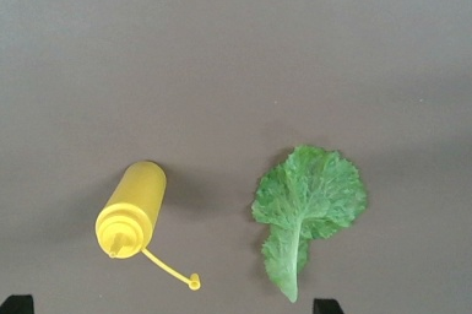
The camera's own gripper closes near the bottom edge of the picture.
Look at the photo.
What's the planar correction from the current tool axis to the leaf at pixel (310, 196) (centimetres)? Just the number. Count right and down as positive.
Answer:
[12.4, 4.5]
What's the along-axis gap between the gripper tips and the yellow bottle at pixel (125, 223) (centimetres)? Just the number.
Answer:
21.5
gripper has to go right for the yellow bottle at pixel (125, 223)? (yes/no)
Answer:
No.
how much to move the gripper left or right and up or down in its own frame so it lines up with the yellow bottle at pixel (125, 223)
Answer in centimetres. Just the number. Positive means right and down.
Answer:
[-5.4, 3.5]
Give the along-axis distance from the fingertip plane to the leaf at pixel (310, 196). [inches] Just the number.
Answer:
13.5
